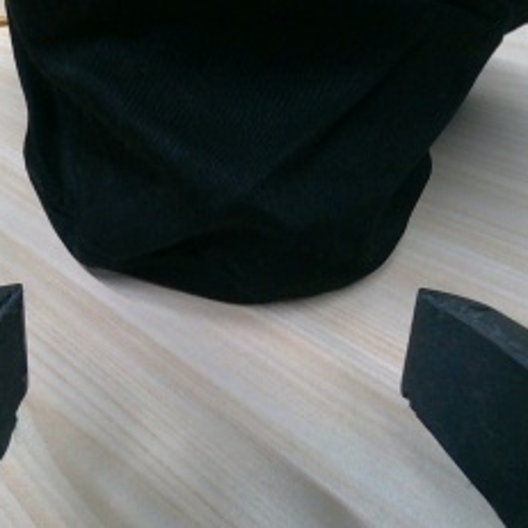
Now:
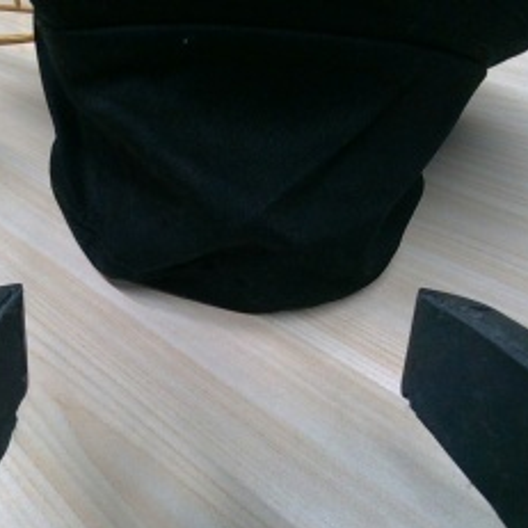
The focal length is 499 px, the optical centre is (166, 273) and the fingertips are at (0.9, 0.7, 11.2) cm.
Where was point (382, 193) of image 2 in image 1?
[386, 170]
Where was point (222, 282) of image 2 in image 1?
[210, 270]
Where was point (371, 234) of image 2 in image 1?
[373, 216]
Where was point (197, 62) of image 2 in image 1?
[174, 19]
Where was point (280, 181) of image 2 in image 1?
[271, 156]
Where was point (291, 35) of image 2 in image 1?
out of view
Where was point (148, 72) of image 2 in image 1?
[118, 32]
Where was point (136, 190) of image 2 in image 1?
[113, 169]
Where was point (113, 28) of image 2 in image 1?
out of view
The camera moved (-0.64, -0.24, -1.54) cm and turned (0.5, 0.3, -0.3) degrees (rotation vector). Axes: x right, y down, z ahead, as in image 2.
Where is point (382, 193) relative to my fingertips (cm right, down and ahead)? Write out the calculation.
In image 1: (386, 170)
Lens distortion: small
Corrected for the turn = (386, 170) rotated by (-0.5, -0.3, 0.3) degrees = (383, 176)
Disparity in y = 176 - 193 = -17 px
Pixels from centre = 176 - 273 = -97 px
Depth = (focal length * move down - pixels from centre * move ahead) / disparity = (499 * (-0.24) - (-97) * (-1.54)) / (-17) = (-119.76 - 149.38) / (-17) = -269.14 / (-17) = 15.8 cm
Right of the camera = (x - centre x) * depth / focal length = (382 - 166) * 15.8 / 499 = 6.8 cm
Down from the camera = (y - centre y) * depth / focal length = (193 - 273) * 15.8 / 499 = -2.5 cm
From the fingertips = (right, down, depth) - fingertips = (6.8, -2.5, 15.8) - (0.9, 0.7, 11.2) = (5.9, -3.2, 4.6) cm
Between the fingers? no
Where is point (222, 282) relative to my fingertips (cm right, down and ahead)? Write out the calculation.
In image 1: (210, 270)
Lens distortion: small
Corrected for the turn = (210, 270) rotated by (-0.5, -0.3, 0.3) degrees = (207, 275)
Disparity in x = 207 - 222 = -15 px
Pixels from centre = 207 - 166 = 41 px
Depth = (focal length * move right - pixels from centre * move ahead) / disparity = (499 * (-0.64) - 41 * (-1.54)) / (-15) = (-319.36 - (-63.14)) / (-15) = -256.22 / (-15) = 17.1 cm
Right of the camera = (x - centre x) * depth / focal length = (222 - 166) * 17.1 / 499 = 1.9 cm
Down from the camera = (y - centre y) * depth / focal length = (282 - 273) * 17.1 / 499 = 0.3 cm
From the fingertips = (right, down, depth) - fingertips = (1.9, 0.3, 17.1) - (0.9, 0.7, 11.2) = (1.0, -0.4, 5.9) cm
Between the fingers? no
